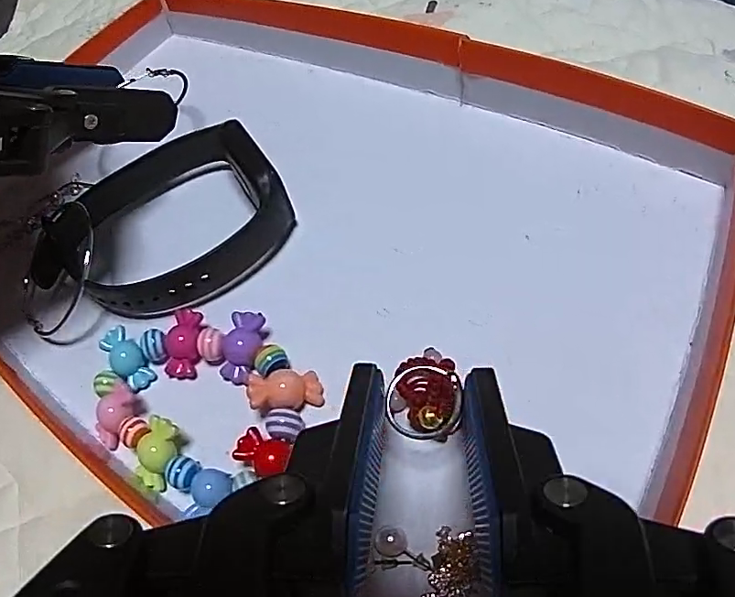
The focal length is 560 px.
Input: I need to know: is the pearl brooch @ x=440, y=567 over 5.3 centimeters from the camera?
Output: Yes.
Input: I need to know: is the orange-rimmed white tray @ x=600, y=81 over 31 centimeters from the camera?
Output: No.
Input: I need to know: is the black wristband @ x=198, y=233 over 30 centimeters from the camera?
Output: No.
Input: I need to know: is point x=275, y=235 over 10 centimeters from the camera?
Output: Yes.
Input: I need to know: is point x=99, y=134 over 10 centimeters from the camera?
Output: Yes.
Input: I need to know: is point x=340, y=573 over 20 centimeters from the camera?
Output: No.
